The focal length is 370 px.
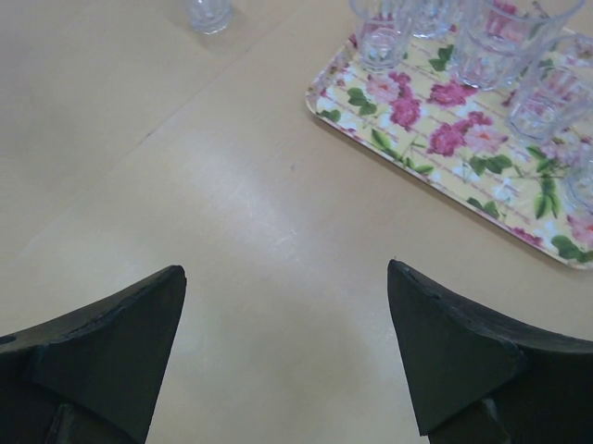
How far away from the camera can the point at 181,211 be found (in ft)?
1.152

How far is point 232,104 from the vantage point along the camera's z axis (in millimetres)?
380

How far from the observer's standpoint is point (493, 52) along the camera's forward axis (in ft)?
1.114

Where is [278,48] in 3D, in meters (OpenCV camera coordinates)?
(-0.022, -0.191, 0.395)

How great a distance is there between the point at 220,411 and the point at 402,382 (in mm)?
149

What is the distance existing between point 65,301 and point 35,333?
303mm

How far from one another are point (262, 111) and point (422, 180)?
172 millimetres

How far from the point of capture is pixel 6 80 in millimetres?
420

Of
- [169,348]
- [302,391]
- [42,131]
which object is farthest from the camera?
[42,131]

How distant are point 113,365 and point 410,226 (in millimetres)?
278

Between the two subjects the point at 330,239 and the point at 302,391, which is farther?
the point at 330,239

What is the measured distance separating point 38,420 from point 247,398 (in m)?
0.254

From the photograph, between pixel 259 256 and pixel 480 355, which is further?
pixel 259 256

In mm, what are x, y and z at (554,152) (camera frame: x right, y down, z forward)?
(231, -65, 327)

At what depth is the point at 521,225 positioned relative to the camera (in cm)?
31.3

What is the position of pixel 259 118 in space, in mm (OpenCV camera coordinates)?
(-39, -107, 372)

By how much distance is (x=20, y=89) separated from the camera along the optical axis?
0.414 meters

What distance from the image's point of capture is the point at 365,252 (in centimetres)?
32.2

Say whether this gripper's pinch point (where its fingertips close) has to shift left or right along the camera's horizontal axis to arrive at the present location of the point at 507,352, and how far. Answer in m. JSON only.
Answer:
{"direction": "right", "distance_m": 0.042}

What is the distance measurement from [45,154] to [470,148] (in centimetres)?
43.0

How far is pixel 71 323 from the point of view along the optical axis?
87 millimetres

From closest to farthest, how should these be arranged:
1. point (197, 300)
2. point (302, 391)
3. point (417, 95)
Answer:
point (302, 391), point (197, 300), point (417, 95)

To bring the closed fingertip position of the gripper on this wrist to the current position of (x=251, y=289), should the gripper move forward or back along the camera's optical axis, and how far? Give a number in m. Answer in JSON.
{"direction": "forward", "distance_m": 0.174}

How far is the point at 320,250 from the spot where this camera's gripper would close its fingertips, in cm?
18.0

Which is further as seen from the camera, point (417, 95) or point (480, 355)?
point (417, 95)

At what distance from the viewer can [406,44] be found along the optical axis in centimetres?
36.1

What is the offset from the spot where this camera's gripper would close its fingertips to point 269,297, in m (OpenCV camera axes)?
(-0.020, 0.044, 0.170)
